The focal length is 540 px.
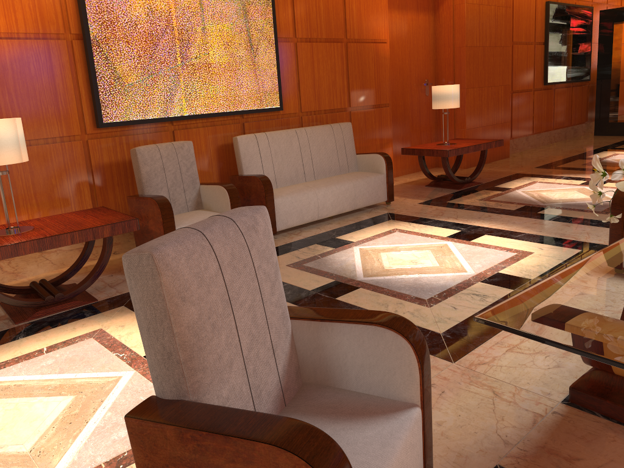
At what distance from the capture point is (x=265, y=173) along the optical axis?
5.35m

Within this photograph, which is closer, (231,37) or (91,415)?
(91,415)

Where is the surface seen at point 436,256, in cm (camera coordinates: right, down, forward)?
(96, 34, 416)

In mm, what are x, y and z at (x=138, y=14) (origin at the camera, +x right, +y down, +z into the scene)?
(-1489, -1690, 4621)

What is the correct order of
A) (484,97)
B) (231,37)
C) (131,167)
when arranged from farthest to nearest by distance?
1. (484,97)
2. (231,37)
3. (131,167)

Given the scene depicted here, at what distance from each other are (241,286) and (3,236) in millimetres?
2627

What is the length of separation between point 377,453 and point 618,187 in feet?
4.94

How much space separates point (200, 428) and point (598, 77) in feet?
39.5

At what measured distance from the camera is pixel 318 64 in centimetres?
614

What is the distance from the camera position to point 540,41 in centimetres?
964

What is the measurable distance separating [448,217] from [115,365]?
3.55 meters

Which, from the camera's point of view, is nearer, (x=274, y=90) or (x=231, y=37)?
(x=231, y=37)

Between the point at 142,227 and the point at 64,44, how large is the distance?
5.20 feet

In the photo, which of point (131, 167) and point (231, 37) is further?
point (231, 37)

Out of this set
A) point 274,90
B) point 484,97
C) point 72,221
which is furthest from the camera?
point 484,97

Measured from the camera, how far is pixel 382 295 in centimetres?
346

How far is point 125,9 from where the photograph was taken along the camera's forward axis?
14.9ft

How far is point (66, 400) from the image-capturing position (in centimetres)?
248

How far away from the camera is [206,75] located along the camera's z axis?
5.13m

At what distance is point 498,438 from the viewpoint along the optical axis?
201cm

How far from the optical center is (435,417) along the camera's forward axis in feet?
7.09

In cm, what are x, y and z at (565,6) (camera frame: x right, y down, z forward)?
(470, -382, 1002)

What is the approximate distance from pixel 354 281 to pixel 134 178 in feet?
7.53
